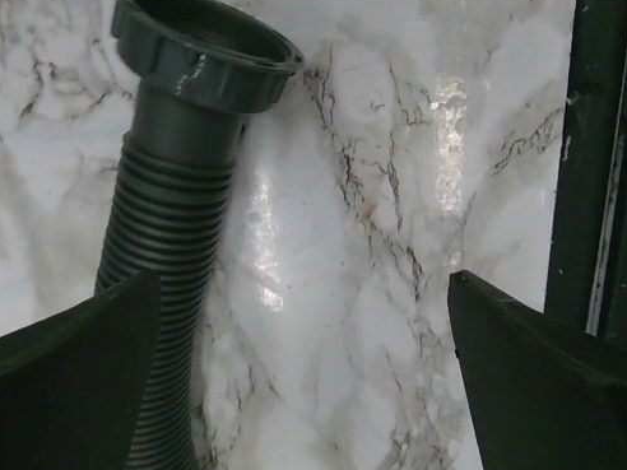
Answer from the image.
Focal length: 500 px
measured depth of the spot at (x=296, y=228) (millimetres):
242
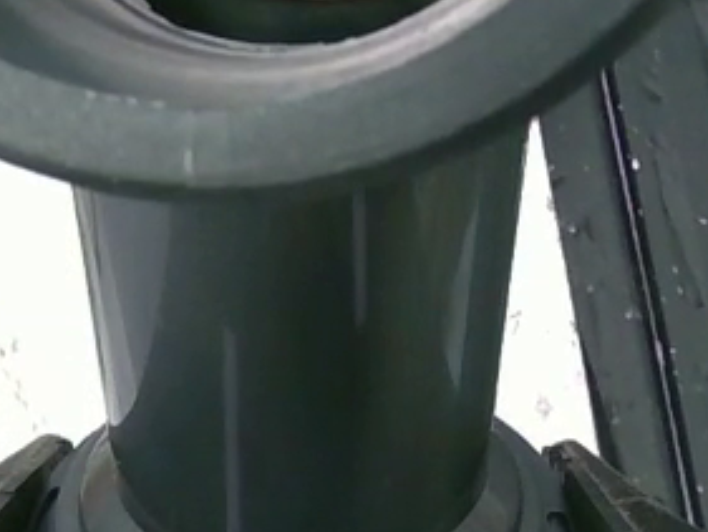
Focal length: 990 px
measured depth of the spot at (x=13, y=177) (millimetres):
428
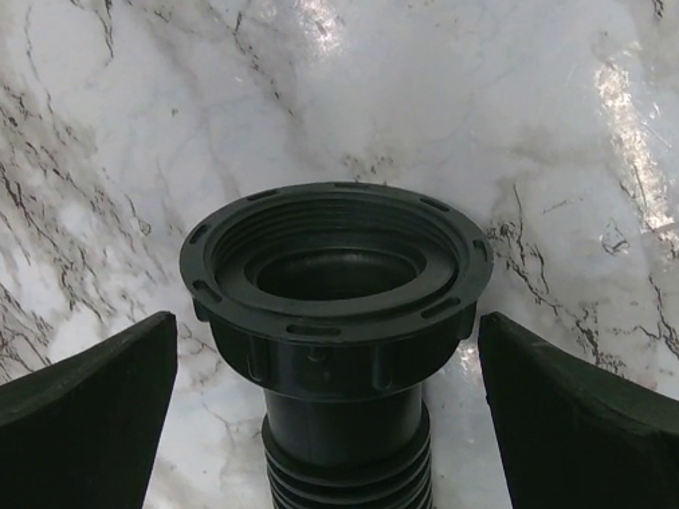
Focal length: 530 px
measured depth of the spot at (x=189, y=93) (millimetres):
152
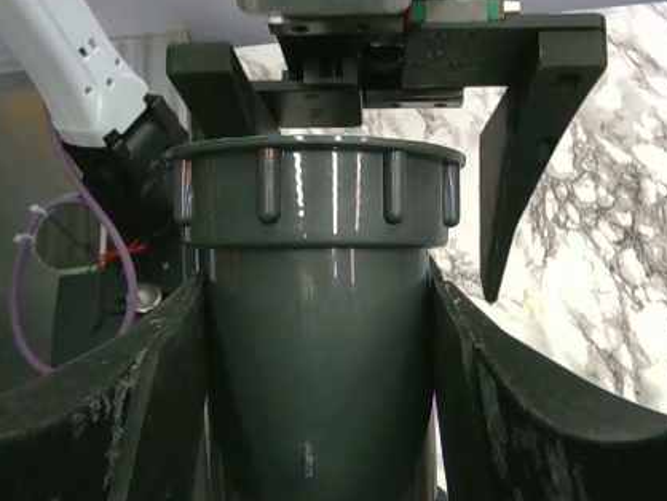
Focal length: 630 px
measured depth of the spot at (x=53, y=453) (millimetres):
67
